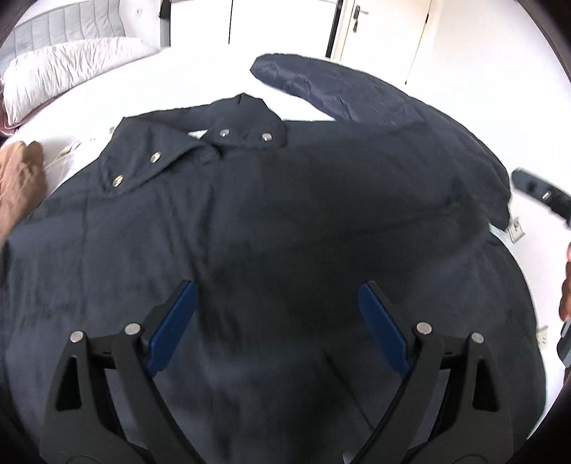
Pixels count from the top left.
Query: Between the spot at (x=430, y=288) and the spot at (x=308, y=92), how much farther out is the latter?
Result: 23.2cm.
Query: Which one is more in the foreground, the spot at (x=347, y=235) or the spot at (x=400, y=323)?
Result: The spot at (x=400, y=323).
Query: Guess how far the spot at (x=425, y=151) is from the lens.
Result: 24.6cm.
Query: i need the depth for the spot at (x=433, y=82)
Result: 133.8cm.
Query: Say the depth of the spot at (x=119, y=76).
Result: 51.8cm.
